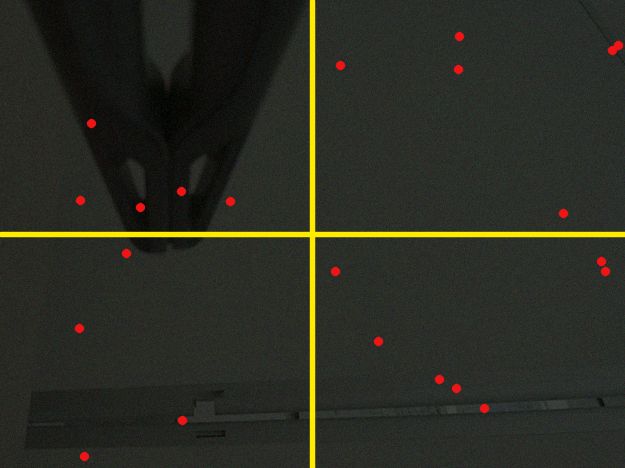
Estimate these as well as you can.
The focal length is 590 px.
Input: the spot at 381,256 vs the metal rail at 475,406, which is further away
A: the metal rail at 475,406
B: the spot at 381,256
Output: B
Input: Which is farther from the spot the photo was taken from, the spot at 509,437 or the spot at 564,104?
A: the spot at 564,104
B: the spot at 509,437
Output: A
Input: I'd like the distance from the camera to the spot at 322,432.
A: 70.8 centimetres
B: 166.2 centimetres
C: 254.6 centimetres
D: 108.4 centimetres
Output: A
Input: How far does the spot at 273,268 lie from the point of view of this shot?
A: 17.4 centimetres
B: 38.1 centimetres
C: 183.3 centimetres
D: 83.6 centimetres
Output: D
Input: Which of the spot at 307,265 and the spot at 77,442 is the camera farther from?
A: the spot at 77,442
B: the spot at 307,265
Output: B
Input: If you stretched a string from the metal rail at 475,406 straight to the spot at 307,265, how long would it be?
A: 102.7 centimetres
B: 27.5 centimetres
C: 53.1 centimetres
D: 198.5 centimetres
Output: B
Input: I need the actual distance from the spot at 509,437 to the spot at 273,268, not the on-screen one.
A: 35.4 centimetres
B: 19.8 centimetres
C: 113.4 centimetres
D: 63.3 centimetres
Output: A
